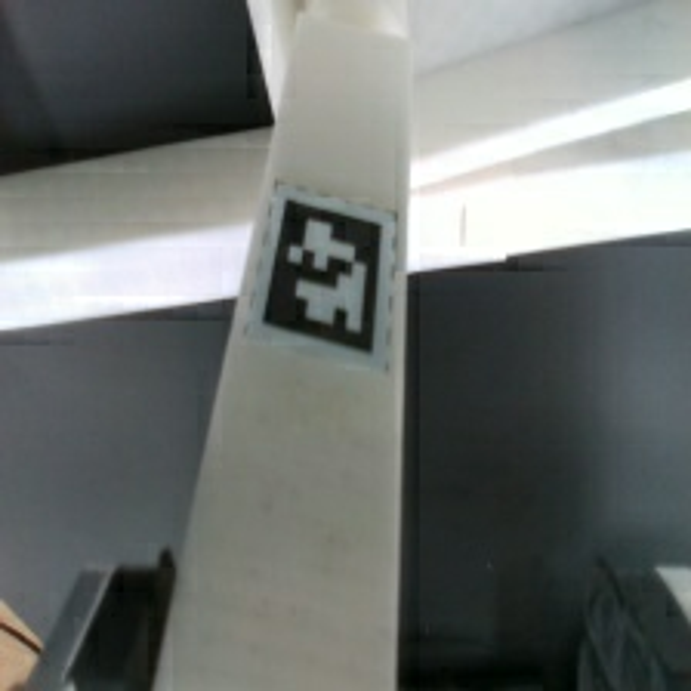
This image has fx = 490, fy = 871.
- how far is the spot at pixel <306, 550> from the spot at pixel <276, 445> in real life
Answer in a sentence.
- The 3D distance between the spot at pixel <276, 445> and the spot at pixel <306, 550> comes to 1.2 centimetres.
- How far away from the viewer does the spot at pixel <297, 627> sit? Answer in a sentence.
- The z-distance from the camera to the spot at pixel <297, 627> is 7.1 centimetres.
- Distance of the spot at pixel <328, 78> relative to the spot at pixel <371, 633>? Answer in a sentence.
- The vector from the spot at pixel <371, 633> to the spot at pixel <328, 78> has a length of 7.9 centimetres.
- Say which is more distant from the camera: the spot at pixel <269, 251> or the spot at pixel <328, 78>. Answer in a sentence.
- Between the spot at pixel <269, 251> and the spot at pixel <328, 78>, the more distant from the lens is the spot at pixel <328, 78>.
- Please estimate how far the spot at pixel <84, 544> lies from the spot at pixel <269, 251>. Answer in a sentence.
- The distance from the spot at pixel <84, 544> to the spot at pixel <269, 251> is 31.4 centimetres.
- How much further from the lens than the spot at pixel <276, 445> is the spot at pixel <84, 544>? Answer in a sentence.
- The spot at pixel <84, 544> sits deeper in the scene than the spot at pixel <276, 445>, by 26.4 centimetres.
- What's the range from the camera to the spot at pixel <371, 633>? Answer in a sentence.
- The depth of the spot at pixel <371, 633> is 7.1 centimetres.
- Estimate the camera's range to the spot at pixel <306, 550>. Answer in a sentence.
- From the viewpoint of this photo, the spot at pixel <306, 550> is 7.5 centimetres away.
